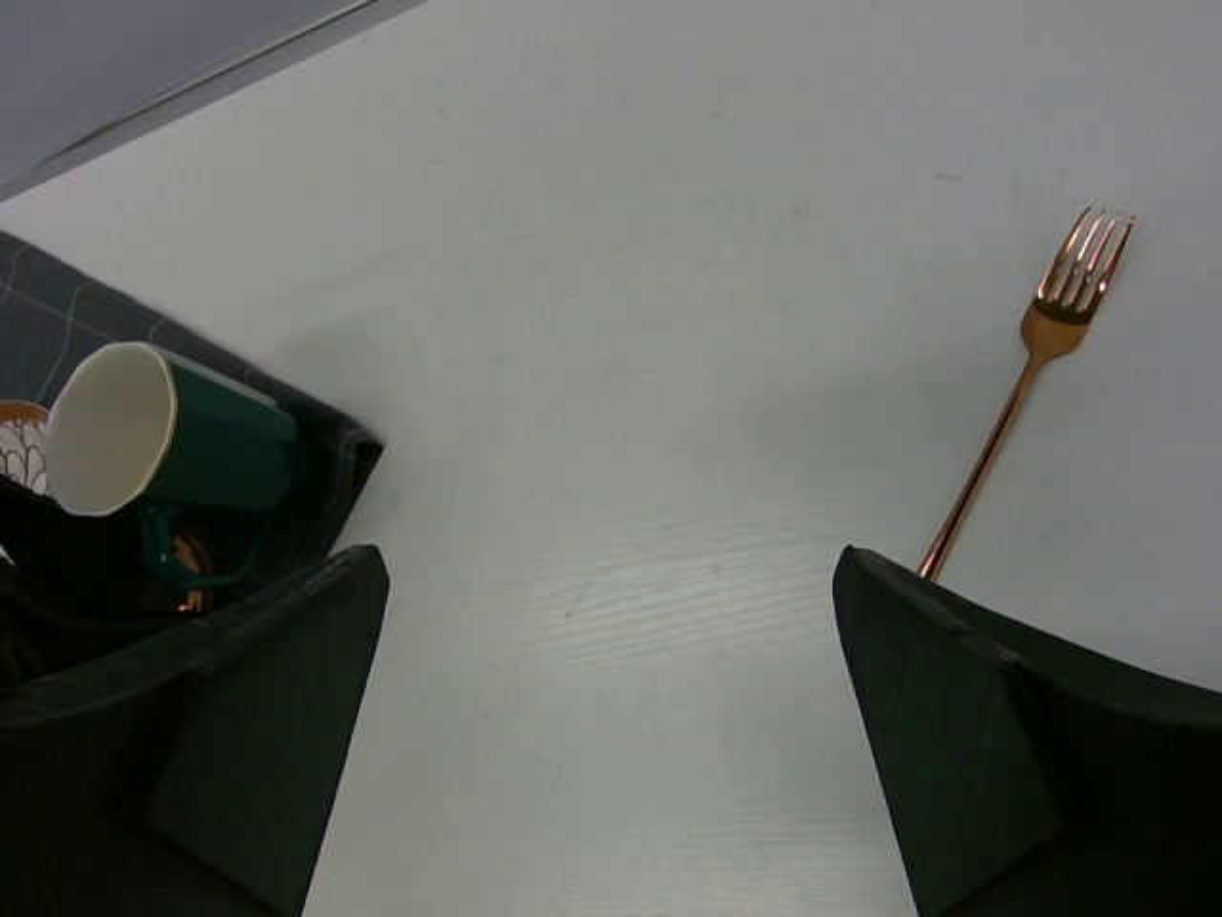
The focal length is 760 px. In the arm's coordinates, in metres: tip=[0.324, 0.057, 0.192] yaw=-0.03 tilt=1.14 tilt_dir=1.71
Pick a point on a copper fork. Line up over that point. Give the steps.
Copper fork: at (1062, 306)
Spot straight below the gripper: (770, 610)
Offset right in the image ≈ 0.126 m
Offset up in the image ≈ 0.117 m
Image right, in the arm's axes = (cos(yaw), sin(yaw)) = (cos(-0.03), sin(-0.03)) = (1.000, -0.030)
Image up, in the arm's axes = (-sin(yaw), cos(yaw)) = (0.030, 1.000)
Move = offset right × image right + offset up × image up = 0.126 × (1.000, -0.030) + 0.117 × (0.030, 1.000) = (0.130, 0.113) m
Goal = tip + move = (0.324, 0.057) + (0.130, 0.113) = (0.454, 0.170) m
Length of the move = √(0.130² + 0.113²) = 0.172 m
Lined up before moving (within 0.02 m)? 0.172 ≥ 0.02, so no
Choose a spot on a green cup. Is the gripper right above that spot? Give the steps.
Green cup: at (163, 440)
Spot straight below the gripper: (770, 610)
Offset right in the image ≈ -0.252 m
Offset up in the image ≈ 0.076 m
Image right, in the arm's axes = (cos(yaw), sin(yaw)) = (cos(-0.03), sin(-0.03)) = (1.000, -0.030)
Image up, in the arm's axes = (-sin(yaw), cos(yaw)) = (0.030, 1.000)
Move = offset right × image right + offset up × image up = -0.252 × (1.000, -0.030) + 0.076 × (0.030, 1.000) = (-0.250, 0.084) m
Goal = tip + move = (0.324, 0.057) + (-0.250, 0.084) = (0.074, 0.141) m
Length of the move = √((-0.250)² + 0.084²) = 0.264 m
Lined up (within 0.02 m)? 0.264 ≥ 0.02, so no
